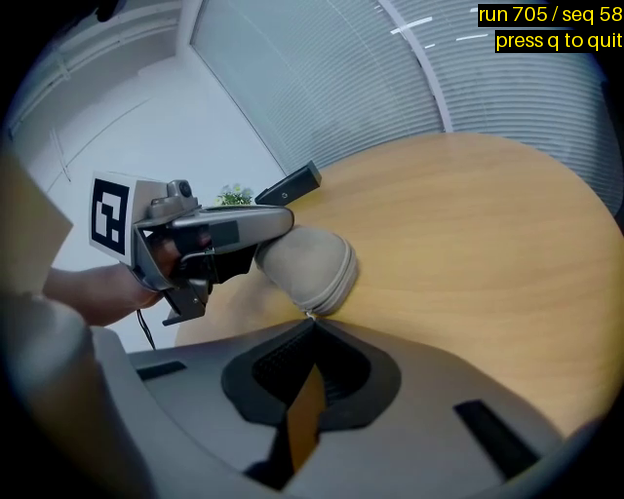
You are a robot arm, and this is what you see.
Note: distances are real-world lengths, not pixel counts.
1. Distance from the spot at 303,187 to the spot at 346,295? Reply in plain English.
The estimated distance from the spot at 303,187 to the spot at 346,295 is 43.3cm.
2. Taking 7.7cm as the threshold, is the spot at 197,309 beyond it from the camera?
Yes
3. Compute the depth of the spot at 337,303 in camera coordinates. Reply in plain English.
Seen from the camera, the spot at 337,303 lies at a depth of 11.7cm.
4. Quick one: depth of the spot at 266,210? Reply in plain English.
From the lens, the spot at 266,210 is about 12.5cm away.
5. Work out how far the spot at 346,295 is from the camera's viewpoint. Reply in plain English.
The distance between the lens and the spot at 346,295 is 12.9cm.
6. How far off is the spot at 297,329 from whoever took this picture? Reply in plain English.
Measured from the camera, the spot at 297,329 is 8.8cm away.
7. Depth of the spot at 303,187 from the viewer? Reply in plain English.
The camera sees the spot at 303,187 at a depth of 47.8cm.
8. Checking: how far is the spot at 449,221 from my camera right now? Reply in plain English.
The photo places the spot at 449,221 at a depth of 11.6cm.
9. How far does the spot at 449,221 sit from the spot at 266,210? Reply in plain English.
distance from the spot at 266,210 to the spot at 449,221 is roughly 17.9cm
